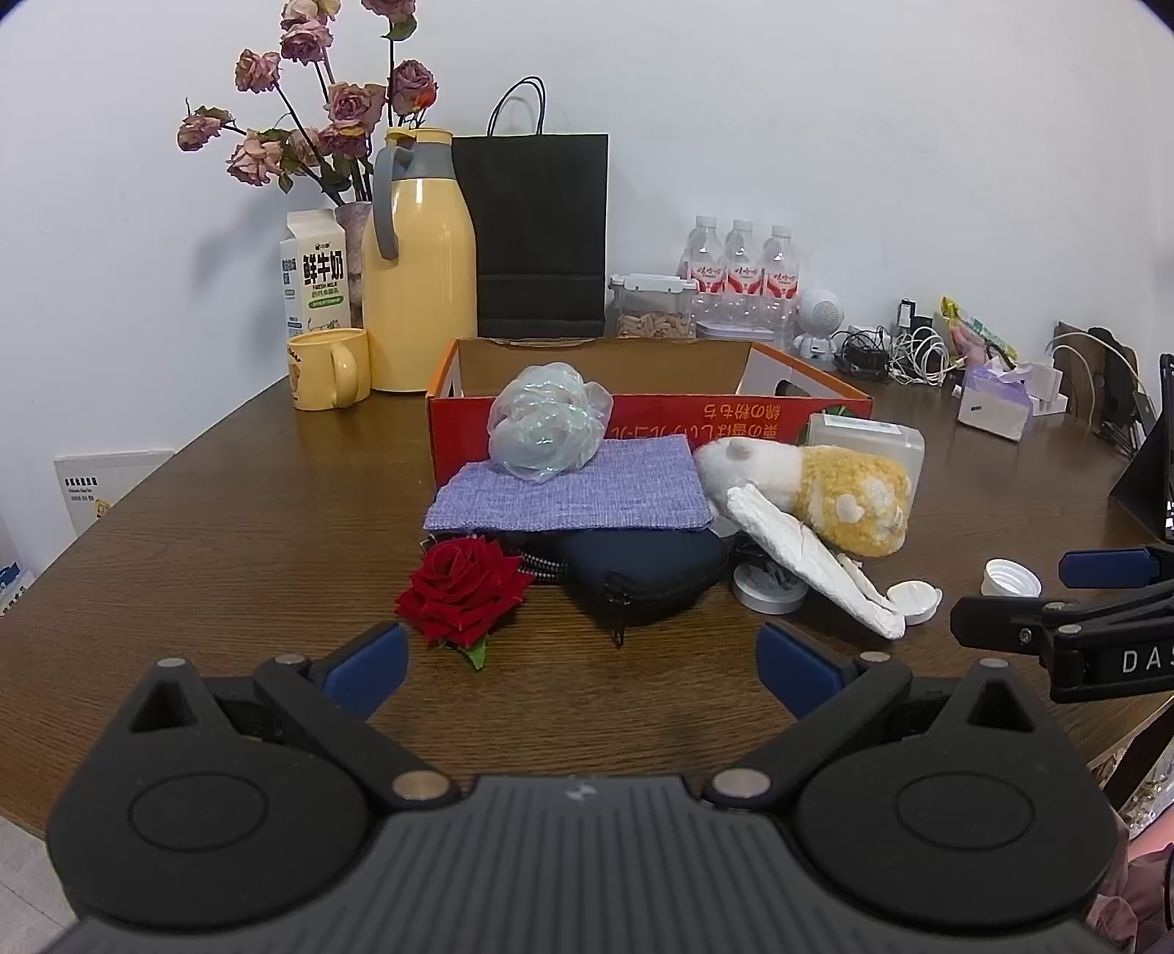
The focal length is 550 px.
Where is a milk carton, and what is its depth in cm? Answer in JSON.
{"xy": [315, 293], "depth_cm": 61.7}
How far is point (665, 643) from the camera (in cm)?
24.4
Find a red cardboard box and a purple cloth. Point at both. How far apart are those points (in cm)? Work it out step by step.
Red cardboard box: at (690, 379), depth ~ 59.1 cm
Purple cloth: at (646, 485), depth ~ 29.1 cm
Gap in the image plane ~ 14.8 cm
Depth gap = 59.1 - 29.1 = 30.0 cm
Distance = sqrt(gap in the image plane**2 + depth gap**2) = sqrt(14.8**2 + 30.0**2) = 33.5 cm
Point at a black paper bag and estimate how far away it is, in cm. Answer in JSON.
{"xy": [536, 194], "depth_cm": 65.5}
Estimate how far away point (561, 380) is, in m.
0.298
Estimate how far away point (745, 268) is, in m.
0.782
